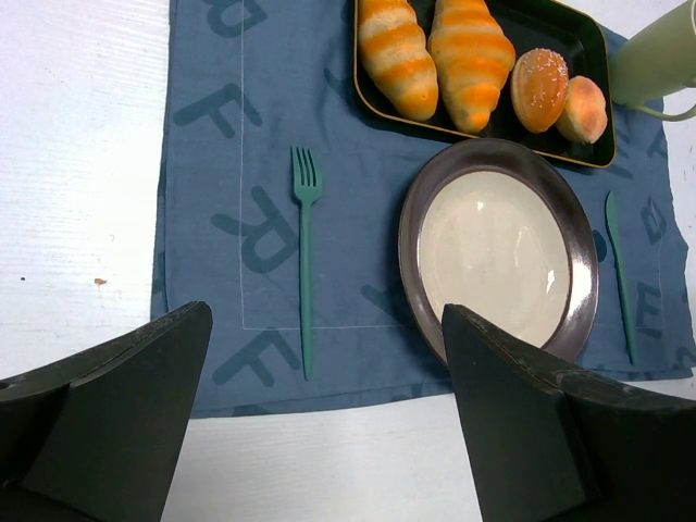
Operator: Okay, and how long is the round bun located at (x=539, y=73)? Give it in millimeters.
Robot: I'd say 79 mm.
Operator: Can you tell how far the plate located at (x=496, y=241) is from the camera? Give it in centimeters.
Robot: Somewhere near 39.3 cm.
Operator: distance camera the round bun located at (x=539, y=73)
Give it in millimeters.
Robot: 398 mm from the camera.
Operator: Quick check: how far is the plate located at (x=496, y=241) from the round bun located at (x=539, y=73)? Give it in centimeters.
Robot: About 16.5 cm apart.
